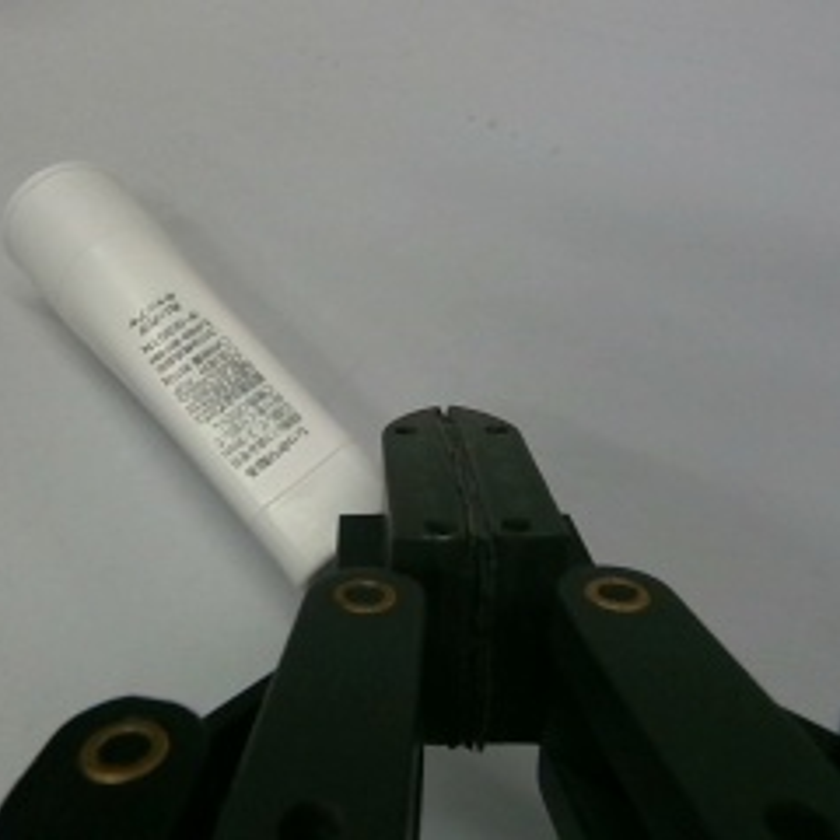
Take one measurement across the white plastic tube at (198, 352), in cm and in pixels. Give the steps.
Actual size ≈ 2.0 cm
Opposite edges: (144, 400), (236, 320)
Size in pixels = sqrt((236 - 144)^2 + (400 - 320)^2) = 122 px
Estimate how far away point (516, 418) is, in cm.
13.1
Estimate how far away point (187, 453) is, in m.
0.124
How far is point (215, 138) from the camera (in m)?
0.169
